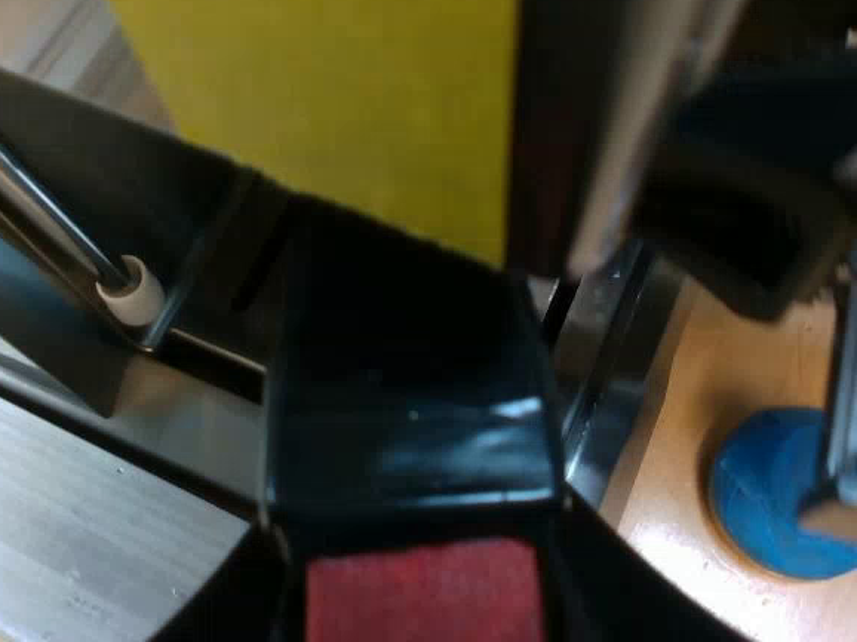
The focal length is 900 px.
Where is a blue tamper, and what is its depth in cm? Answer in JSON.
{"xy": [776, 494], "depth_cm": 25.4}
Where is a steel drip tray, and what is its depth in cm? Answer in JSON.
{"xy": [42, 494], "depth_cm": 24.1}
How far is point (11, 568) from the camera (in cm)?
23.5
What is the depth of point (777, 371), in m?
0.292
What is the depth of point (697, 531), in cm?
27.4
